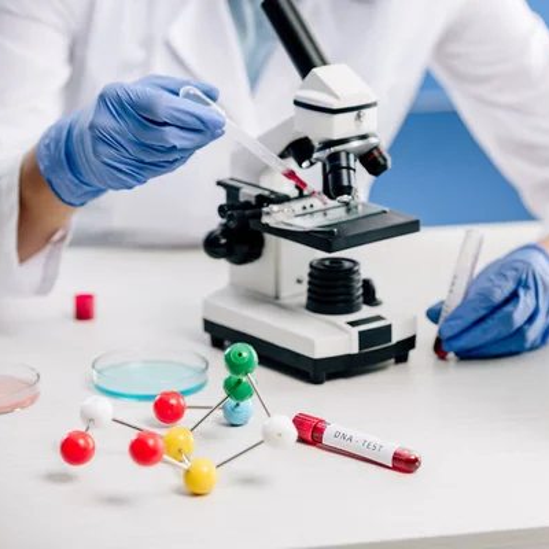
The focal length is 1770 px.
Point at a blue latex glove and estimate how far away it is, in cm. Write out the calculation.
Position in the image: (126, 137)
Endpoints: (41, 172), (218, 94)
Apparent span = sqrt((218 - 41)**2 + (172 - 94)**2) = 193 px
Real span ~ 15.8 cm
Distance = focal length * real span / apparent span = 1770 * 15.8 / 193 = 144.9 cm
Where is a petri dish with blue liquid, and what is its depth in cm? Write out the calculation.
Position in the image: (148, 372)
Endpoints: (91, 374), (207, 371)
Apparent span = sqrt((207 - 91)**2 + (374 - 371)**2) = 116 px
Real span ~ 9.5 cm
Distance = focal length * real span / apparent span = 1770 * 9.5 / 116 = 145.0 cm
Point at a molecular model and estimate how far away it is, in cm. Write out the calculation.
Position in the image: (184, 437)
Endpoints: (61, 450), (286, 417)
Apparent span = sqrt((286 - 61)**2 + (450 - 417)**2) = 227 px
Real span ~ 16.5 cm
Distance = focal length * real span / apparent span = 1770 * 16.5 / 227 = 128.7 cm
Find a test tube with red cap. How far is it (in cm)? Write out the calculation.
Position in the image: (354, 444)
Endpoints: (294, 423), (419, 465)
Apparent span = sqrt((419 - 294)**2 + (465 - 423)**2) = 132 px
Real span ~ 9.7 cm
Distance = focal length * real span / apparent span = 1770 * 9.7 / 132 = 130.1 cm
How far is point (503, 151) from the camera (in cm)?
196.9
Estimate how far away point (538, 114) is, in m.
1.910
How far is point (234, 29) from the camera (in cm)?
183.0
